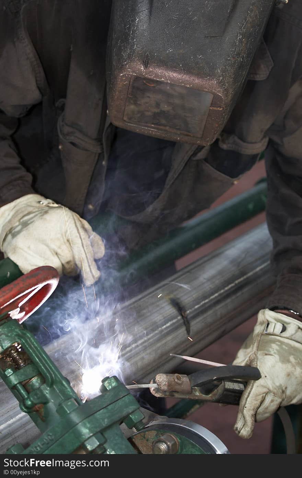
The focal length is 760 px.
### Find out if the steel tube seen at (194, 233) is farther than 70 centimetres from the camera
Yes.

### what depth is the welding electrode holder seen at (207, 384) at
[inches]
45.7 inches.

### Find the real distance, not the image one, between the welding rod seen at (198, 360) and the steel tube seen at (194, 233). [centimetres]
53.6 centimetres.

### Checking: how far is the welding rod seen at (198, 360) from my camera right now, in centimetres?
126.5 centimetres.

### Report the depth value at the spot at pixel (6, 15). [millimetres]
1343 millimetres.

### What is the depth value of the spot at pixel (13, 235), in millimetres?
1304 millimetres.

